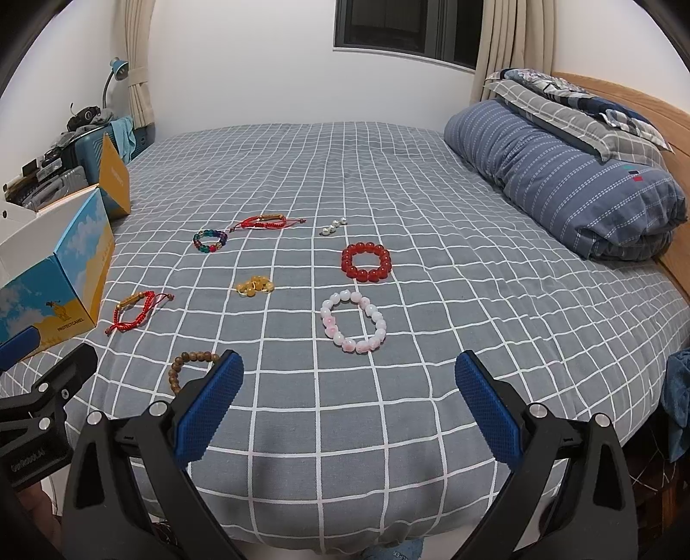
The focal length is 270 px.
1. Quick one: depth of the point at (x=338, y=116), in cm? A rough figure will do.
Roughly 106 centimeters.
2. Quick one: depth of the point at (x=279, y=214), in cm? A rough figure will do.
Roughly 42 centimeters.
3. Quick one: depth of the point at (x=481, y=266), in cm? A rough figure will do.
Roughly 35 centimeters.
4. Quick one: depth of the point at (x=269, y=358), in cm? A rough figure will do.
Roughly 22 centimeters.
